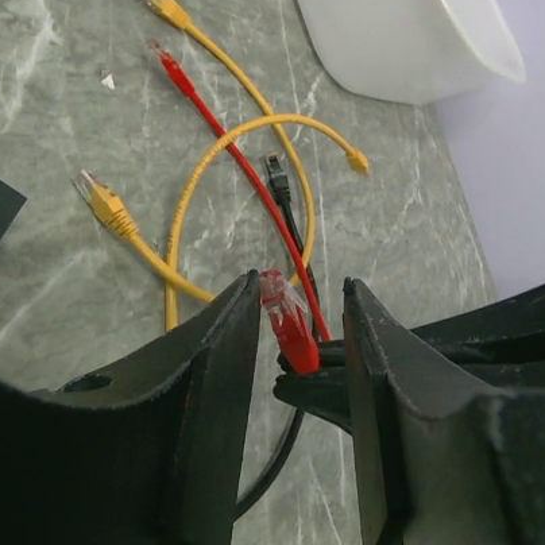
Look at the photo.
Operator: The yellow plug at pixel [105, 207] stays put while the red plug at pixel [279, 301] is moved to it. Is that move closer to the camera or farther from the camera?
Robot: farther
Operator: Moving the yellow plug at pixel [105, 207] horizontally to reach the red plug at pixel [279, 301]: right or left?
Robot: right
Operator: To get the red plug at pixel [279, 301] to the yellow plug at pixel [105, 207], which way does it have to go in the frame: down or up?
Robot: up
